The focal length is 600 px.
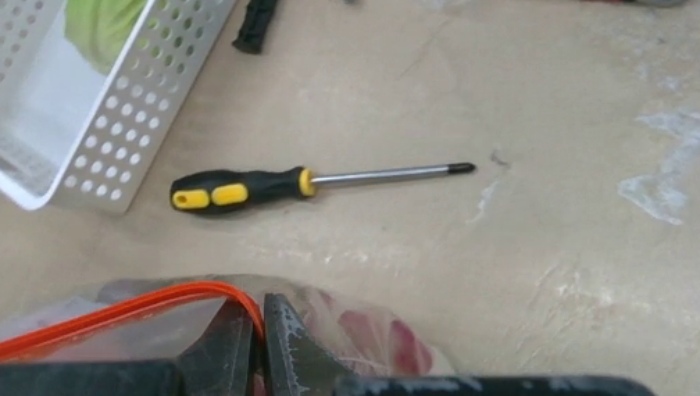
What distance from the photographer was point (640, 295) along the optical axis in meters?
0.319

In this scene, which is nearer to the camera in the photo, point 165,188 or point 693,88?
point 693,88

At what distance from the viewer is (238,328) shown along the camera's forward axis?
0.113 meters

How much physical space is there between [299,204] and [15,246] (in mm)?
267

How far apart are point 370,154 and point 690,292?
180mm

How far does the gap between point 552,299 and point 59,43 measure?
1.489 ft

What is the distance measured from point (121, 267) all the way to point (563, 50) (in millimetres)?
332

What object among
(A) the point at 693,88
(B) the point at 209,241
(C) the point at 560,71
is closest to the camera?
(A) the point at 693,88

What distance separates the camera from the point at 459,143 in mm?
367

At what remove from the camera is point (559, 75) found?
1.161 ft

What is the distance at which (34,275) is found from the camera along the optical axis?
1.536ft

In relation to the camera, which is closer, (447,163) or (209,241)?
(447,163)

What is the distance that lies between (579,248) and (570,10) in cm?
13.7

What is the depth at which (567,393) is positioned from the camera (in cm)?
3.6

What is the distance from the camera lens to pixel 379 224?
37.4cm

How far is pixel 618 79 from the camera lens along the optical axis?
342 millimetres

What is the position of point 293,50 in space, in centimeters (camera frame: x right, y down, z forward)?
(-4.1, -10.5, 42.2)

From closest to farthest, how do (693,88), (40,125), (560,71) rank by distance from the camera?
(693,88) < (560,71) < (40,125)

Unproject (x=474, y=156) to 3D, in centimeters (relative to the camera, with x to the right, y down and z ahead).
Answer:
(7.1, -2.5, 36.2)

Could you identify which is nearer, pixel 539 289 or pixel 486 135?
pixel 539 289

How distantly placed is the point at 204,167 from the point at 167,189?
35mm

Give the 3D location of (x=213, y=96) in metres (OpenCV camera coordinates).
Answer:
(-0.103, -0.076, 0.439)

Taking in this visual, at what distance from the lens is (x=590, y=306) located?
326mm
